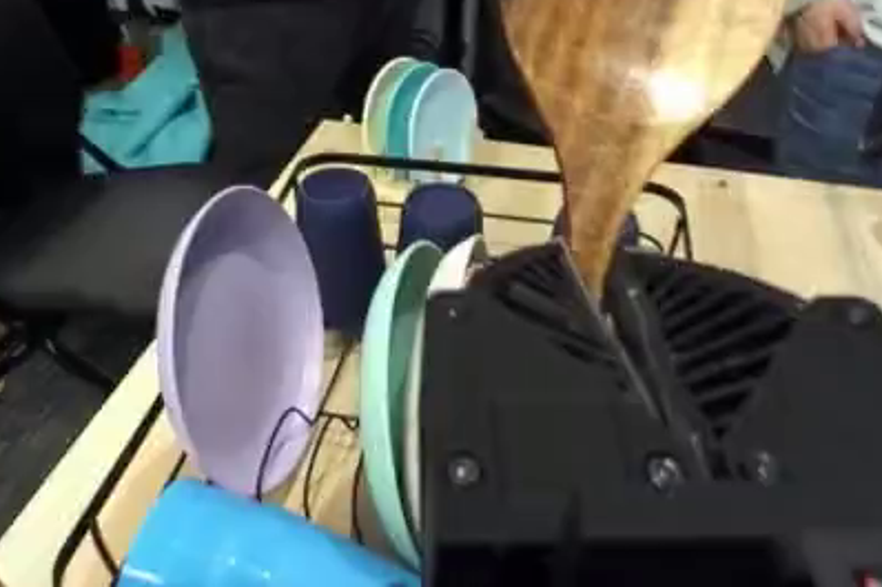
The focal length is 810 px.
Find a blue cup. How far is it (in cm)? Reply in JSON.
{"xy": [335, 200], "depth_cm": 55.0}
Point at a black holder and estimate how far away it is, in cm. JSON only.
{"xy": [537, 176], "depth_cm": 63.8}
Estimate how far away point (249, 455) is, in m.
0.458
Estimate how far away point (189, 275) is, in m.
0.440
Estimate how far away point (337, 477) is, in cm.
50.5
